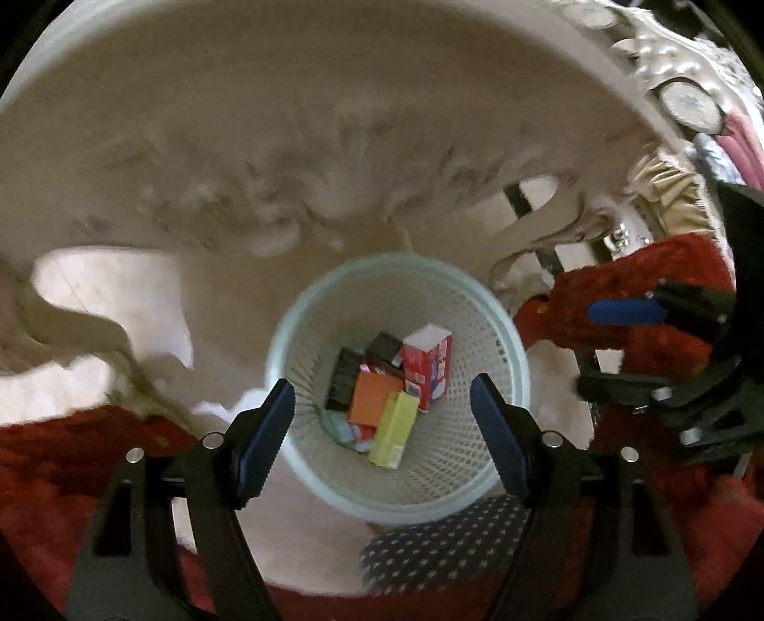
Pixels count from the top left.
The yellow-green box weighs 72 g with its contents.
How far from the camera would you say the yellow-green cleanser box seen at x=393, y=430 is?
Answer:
334 mm
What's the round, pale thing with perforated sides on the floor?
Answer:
a plastic basket
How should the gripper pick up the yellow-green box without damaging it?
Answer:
grip its sides gently
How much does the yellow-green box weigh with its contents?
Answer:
72 g
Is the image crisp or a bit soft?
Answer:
a bit soft and grainy
